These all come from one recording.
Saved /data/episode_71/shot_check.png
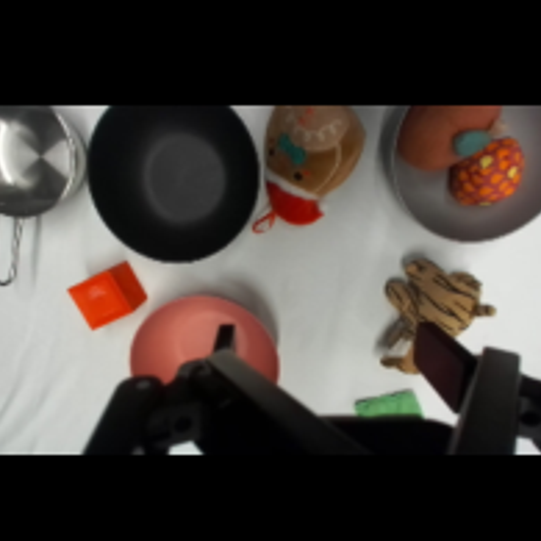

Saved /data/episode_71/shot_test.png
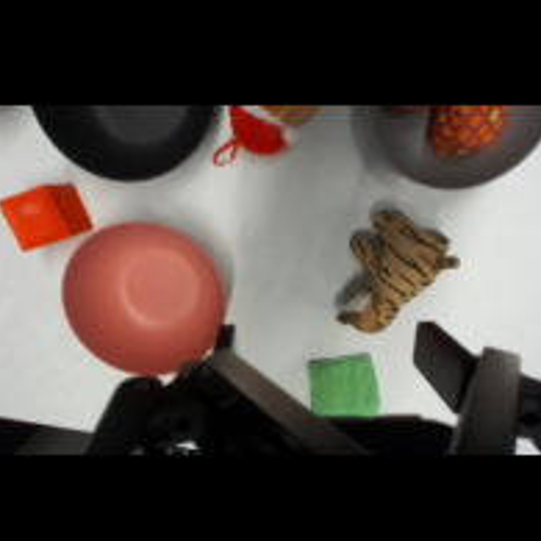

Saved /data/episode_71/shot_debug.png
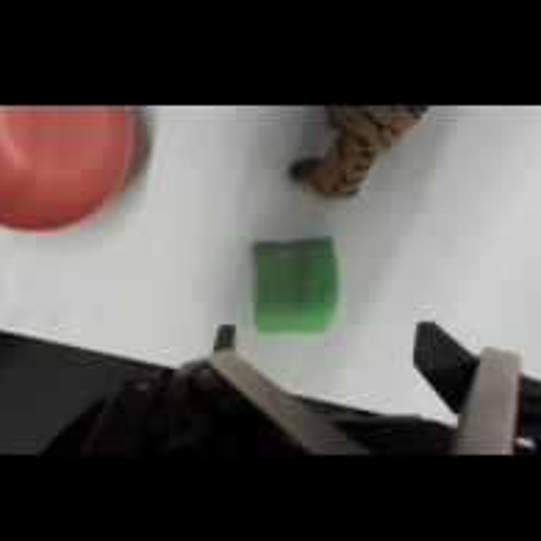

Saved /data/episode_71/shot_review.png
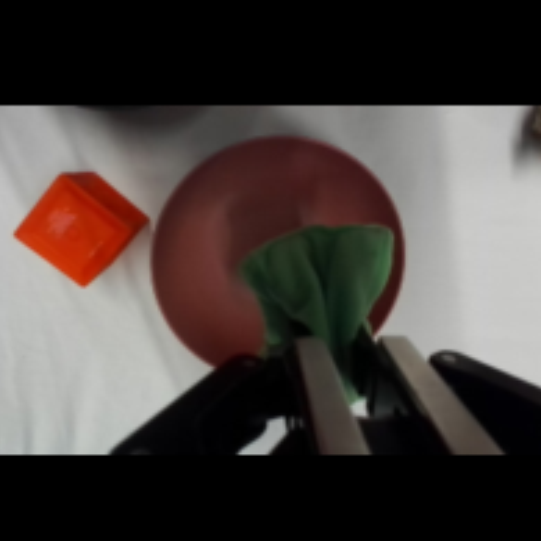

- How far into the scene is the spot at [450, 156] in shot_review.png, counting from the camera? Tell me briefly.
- Approximately 28.2cm.
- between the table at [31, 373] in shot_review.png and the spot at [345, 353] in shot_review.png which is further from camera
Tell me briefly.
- I'd go with the table at [31, 373] in shot_review.png.
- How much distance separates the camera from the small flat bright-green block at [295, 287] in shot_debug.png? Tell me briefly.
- The depth is 31.2cm.
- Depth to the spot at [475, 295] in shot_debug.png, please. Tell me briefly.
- About 36.7cm from the camera.
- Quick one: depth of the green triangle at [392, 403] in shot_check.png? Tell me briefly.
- Around 45.1cm.
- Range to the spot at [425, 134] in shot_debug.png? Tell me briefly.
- I'd estimate 31.1cm.
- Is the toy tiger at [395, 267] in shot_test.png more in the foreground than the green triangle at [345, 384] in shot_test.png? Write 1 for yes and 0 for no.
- 1
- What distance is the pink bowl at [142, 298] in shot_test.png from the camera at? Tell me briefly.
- Maybe 40.7cm.
